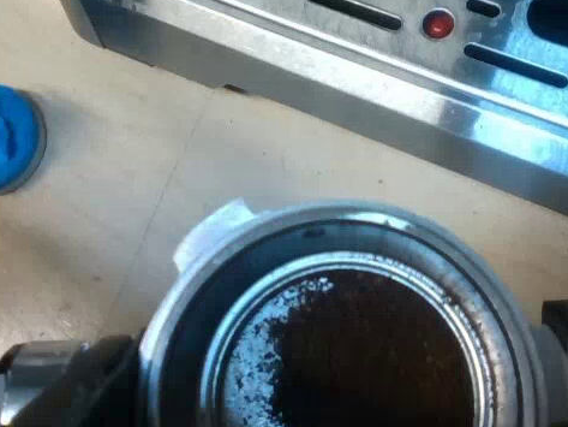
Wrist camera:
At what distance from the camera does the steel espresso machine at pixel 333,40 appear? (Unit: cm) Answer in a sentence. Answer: The steel espresso machine at pixel 333,40 sits 26.3 cm from the camera.
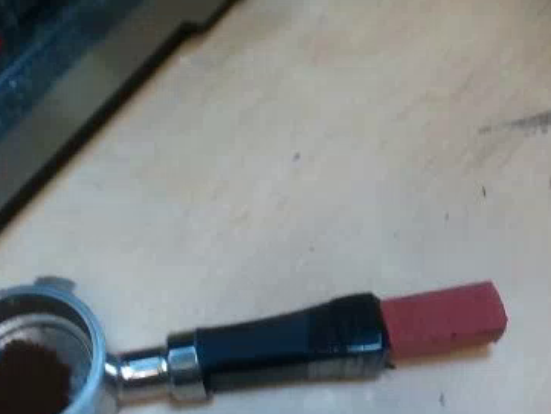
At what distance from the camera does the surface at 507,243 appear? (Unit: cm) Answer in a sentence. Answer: The surface at 507,243 sits 39.5 cm from the camera.
